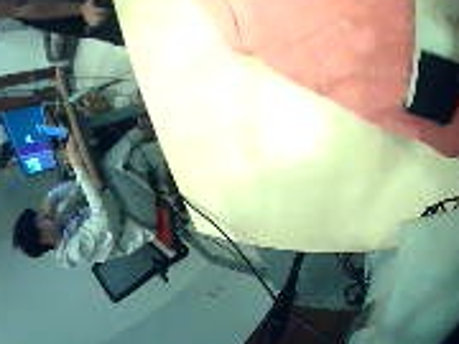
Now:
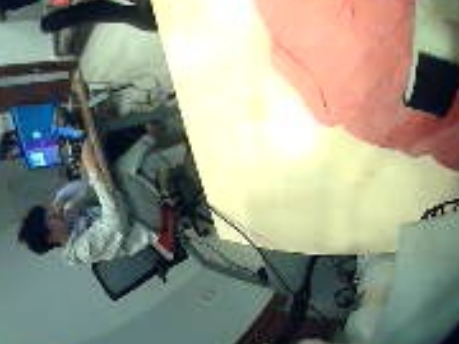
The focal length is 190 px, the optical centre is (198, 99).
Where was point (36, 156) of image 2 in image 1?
[32, 162]
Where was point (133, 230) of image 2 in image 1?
[127, 228]
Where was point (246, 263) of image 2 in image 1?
[253, 259]
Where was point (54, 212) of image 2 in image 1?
[45, 214]
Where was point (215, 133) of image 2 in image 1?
[173, 106]
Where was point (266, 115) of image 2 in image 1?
[221, 72]
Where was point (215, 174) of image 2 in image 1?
[180, 156]
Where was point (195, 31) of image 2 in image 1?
out of view
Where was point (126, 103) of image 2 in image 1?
[118, 98]
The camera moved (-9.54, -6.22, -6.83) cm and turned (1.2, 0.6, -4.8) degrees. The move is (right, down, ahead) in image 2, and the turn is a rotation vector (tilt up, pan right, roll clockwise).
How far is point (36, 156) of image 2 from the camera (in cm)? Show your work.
In image 1: (32, 162)
Lens distortion: too large to triangulate
Estimated depth ≈ 144.0 cm
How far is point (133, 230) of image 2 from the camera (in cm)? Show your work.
In image 1: (127, 228)
Lens distortion: too large to triangulate
Estimated depth ≈ 98.4 cm
